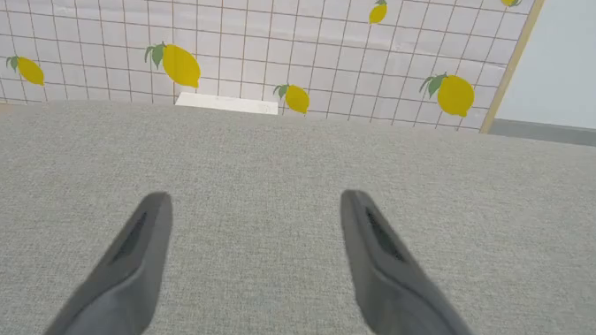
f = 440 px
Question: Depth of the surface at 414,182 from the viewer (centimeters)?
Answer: 37.2 cm, roughly.

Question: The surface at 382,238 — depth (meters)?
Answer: Roughly 0.117 m from the viewpoint.

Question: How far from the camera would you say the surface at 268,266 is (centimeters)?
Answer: It's about 26.5 cm away.

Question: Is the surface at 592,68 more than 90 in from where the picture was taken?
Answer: No

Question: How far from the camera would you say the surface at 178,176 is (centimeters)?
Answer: I'd say 33.2 cm.

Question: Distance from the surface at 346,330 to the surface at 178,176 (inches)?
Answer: My estimate is 6.8 in.

